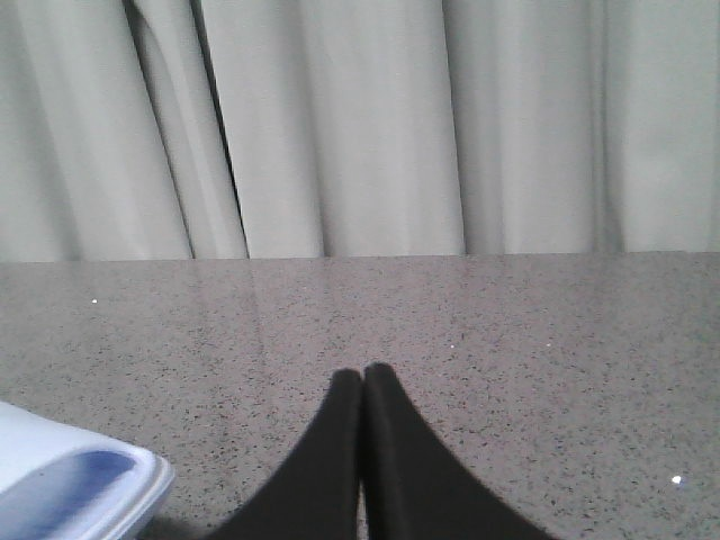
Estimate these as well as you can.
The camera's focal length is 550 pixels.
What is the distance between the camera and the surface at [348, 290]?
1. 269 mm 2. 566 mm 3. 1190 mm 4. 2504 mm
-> 2
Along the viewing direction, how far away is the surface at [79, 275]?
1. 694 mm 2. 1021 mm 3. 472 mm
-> 1
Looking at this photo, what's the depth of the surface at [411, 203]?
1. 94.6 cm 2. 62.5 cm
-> 2
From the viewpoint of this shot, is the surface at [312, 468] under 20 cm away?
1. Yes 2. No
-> 1
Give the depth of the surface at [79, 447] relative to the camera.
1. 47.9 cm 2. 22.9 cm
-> 2
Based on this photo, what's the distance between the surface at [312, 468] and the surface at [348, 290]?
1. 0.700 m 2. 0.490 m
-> 2
